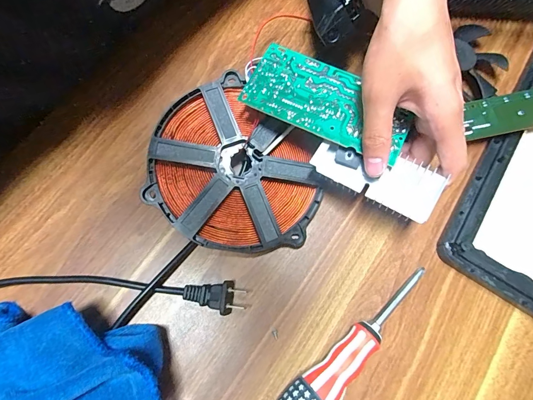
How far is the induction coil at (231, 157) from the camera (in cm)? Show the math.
Opposite edges: (231, 70), (232, 251)
Actual size ≈ 16.9 cm
Apparent size = sqrt((232 - 231)^2 + (251 - 70)^2) = 181 px
Focal length ≈ 310 px
Depth = focal length * actual size / apparent size = 310 * 16.9 / 181 = 28.9 cm
